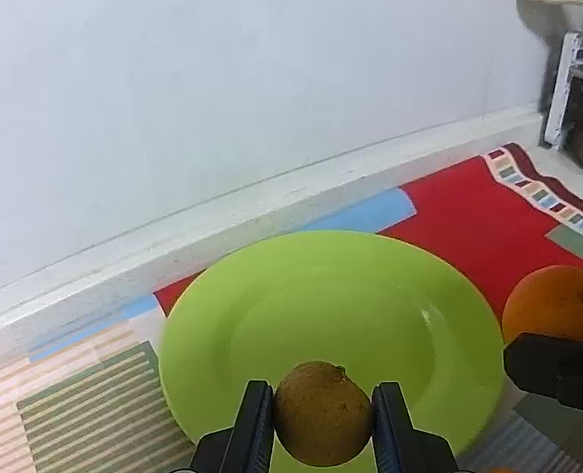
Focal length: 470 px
**The surface at (292, 17) is how far from the camera (centimetres)? Leave out the unit.**
31

**If I'm looking through this camera, how far away is the surface at (362, 212) (centimetres)? Leave out the unit.**
41

**Between the surface at (367, 142) and the surface at (82, 122), which is at greater depth?**
surface at (367, 142)

**Estimate, in the real 3D scene, the distance from the surface at (82, 122) to the surface at (357, 279). Give it in centimetres. Leave out the unit.**
22

